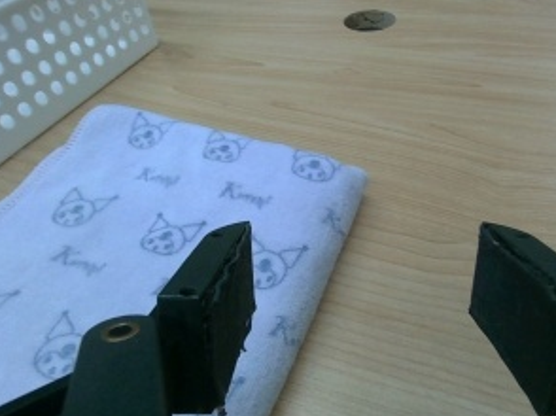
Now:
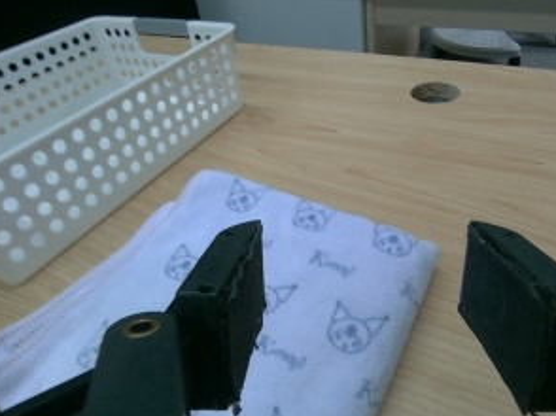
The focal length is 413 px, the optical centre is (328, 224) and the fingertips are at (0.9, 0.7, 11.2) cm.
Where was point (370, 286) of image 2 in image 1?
[288, 215]
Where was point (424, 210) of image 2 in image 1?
[355, 139]
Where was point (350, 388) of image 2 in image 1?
[263, 327]
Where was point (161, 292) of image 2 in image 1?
[46, 240]
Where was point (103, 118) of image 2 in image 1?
out of view
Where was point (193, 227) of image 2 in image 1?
[88, 169]
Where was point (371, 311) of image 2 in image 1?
[288, 241]
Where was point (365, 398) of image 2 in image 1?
[281, 336]
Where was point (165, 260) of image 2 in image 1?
[52, 206]
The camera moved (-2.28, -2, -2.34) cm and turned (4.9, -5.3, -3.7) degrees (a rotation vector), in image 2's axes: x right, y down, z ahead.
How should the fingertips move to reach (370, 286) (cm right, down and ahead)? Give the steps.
Same point in image 1: (288, 215)
Lens distortion: small
With the camera's turn undone = (288, 215) rotated by (-4.9, 5.3, 3.7) degrees = (326, 249)
Parallax in x = 326 - 370 = -44 px
Pixels from centre = 326 - 328 = -2 px
Depth = (focal length × move right - pixels from centre × move ahead) / parallax = (413 × (-2.28) - (-2) × (-2.34)) / (-44) = (-941.64 - 4.68) / (-44) = -946.32 / (-44) = 21.5 cm
Right of the camera = (x - centre x) × depth / focal length = (370 - 328) × 21.5 / 413 = 2.2 cm
Down from the camera = (y - centre y) × depth / focal length = (286 - 224) × 21.5 / 413 = 3.2 cm
From the fingertips = (right, down, depth) - fingertips = (2.2, 3.2, 21.5) - (0.9, 0.7, 11.2) = (1.3, 2.5, 10.3) cm
Between the fingers? no
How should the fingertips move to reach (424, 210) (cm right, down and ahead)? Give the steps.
Same point in image 1: (355, 139)
Lens distortion: small
With the camera's turn undone = (355, 139) rotated by (-4.9, 5.3, 3.7) degrees = (397, 178)
Parallax in y = 178 - 210 = -32 px
Pixels from centre = 178 - 224 = -46 px
Depth = (focal length × move down - pixels from centre × move ahead) / parallax = (413 × (-2) - (-46) × (-2.34)) / (-32) = (-826 - 107.64) / (-32) = -933.64 / (-32) = 29.2 cm
Right of the camera = (x - centre x) × depth / focal length = (424 - 328) × 29.2 / 413 = 6.8 cm
Down from the camera = (y - centre y) × depth / focal length = (210 - 224) × 29.2 / 413 = -1.0 cm
From the fingertips = (right, down, depth) - fingertips = (6.8, -1.0, 29.2) - (0.9, 0.7, 11.2) = (5.9, -1.7, 18.0) cm
Between the fingers? no
